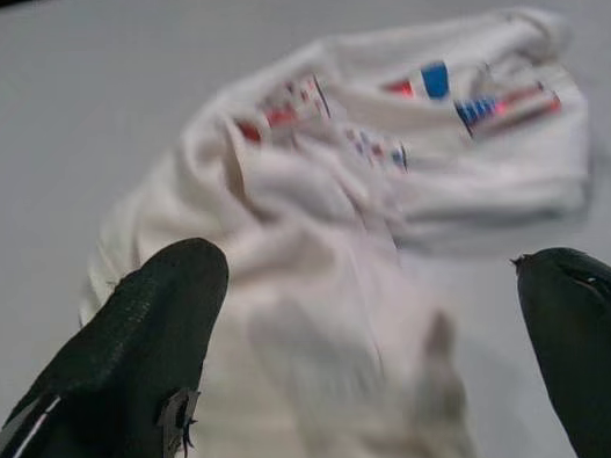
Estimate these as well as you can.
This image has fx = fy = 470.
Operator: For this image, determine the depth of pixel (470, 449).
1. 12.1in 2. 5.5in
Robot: 2.
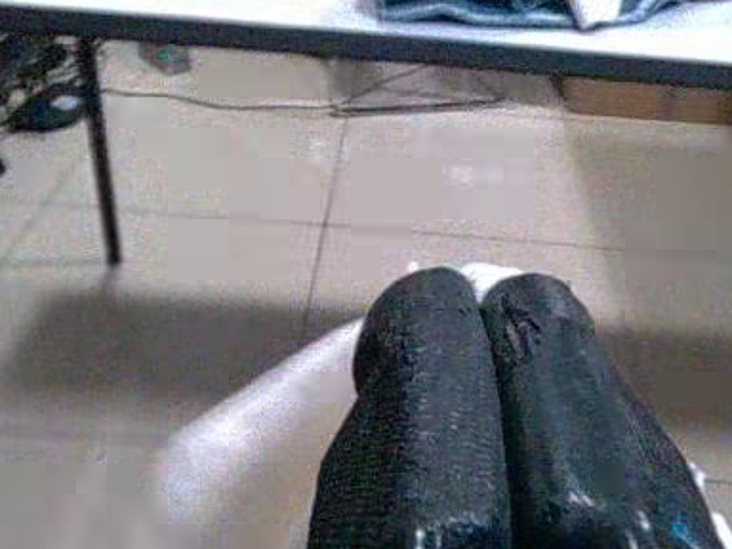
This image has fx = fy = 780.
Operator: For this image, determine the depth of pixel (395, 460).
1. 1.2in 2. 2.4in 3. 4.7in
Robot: 2.
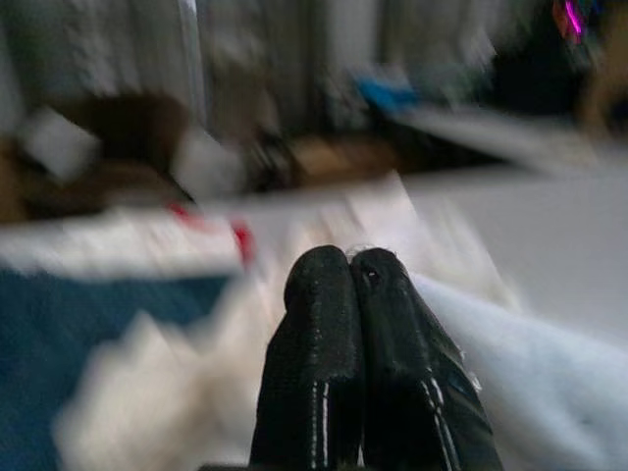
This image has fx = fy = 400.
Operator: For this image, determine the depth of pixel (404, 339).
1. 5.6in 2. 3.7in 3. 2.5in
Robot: 3.
